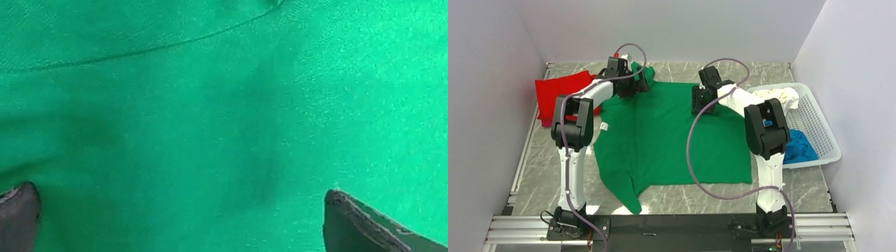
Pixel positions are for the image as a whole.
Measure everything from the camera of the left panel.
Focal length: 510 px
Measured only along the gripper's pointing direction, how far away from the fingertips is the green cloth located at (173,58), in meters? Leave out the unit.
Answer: 0.041
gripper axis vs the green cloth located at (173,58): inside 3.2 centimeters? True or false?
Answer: True
